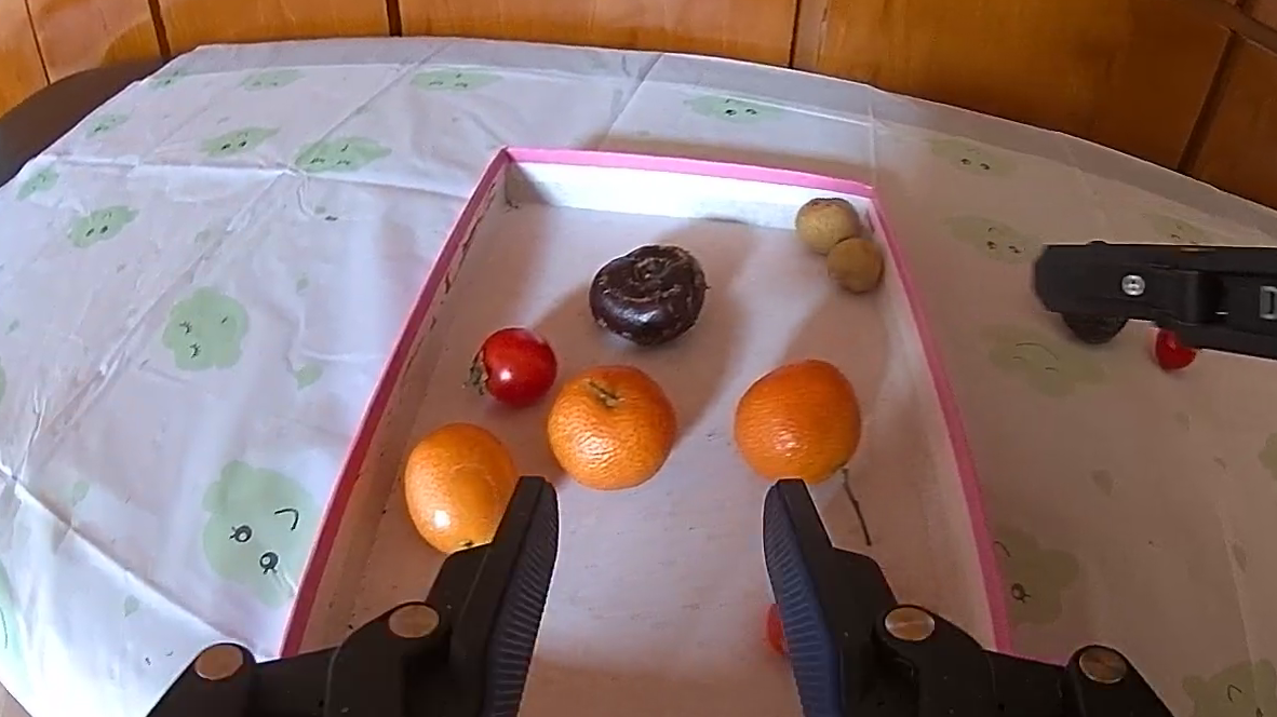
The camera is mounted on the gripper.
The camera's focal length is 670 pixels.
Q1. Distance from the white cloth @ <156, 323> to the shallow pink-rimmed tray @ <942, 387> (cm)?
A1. approx. 35.0 centimetres

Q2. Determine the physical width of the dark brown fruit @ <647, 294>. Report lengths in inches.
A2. approx. 1.7 inches

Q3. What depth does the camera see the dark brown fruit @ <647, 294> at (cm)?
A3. approx. 24.4 centimetres

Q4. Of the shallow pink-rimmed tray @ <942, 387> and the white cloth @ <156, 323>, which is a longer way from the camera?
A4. the white cloth

